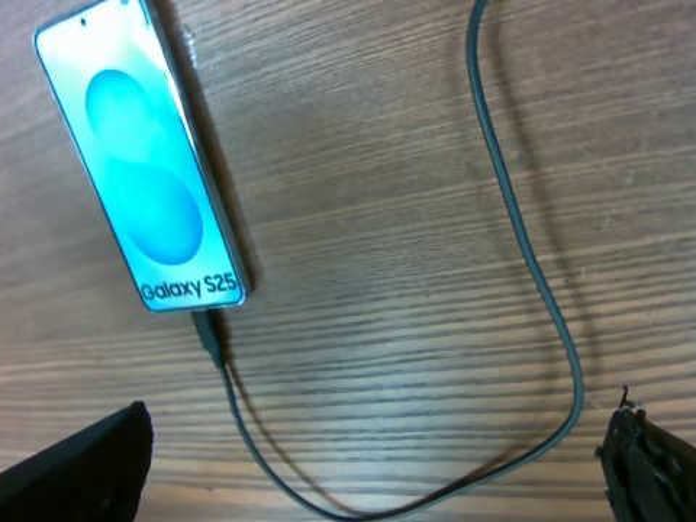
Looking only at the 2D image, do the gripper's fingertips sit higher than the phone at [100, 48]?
No.
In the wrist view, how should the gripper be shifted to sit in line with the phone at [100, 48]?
To aim the arm at the phone, jog it 4.9 in to the left and 2.8 in up.
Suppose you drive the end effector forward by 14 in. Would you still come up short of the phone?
No.
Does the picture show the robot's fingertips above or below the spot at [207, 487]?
In the picture, the robot's fingertips are above the spot at [207, 487].
